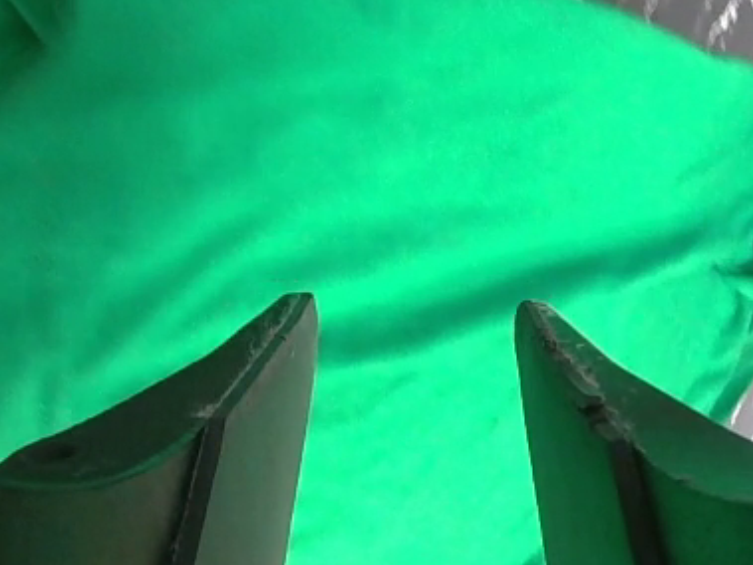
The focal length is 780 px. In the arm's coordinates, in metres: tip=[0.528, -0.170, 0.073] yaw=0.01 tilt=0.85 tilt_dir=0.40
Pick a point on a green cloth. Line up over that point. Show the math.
Green cloth: at (219, 114)
Spot straight below the gripper: (248, 203)
Gap right in the picture ~ -0.004 m
Gap up in the picture ~ 0.024 m
Picture right, in the arm's axes = (cos(yaw), sin(yaw)) = (cos(0.01), sin(0.01)) = (1.000, 0.010)
Picture up, in the arm's axes = (-sin(yaw), cos(yaw)) = (-0.010, 1.000)
Move = gap right * picture right + gap up * picture up = -0.004 * (1.000, 0.010) + 0.024 * (-0.010, 1.000) = (-0.004, 0.024) m
Goal = tip + move = (0.528, -0.170) + (-0.004, 0.024) = (0.524, -0.146) m
Length of the move = sqrt((-0.004)**2 + 0.024**2) = 0.024 m
Lined up to begin with (within 0.02 m)? 0.024 >= 0.02, so no
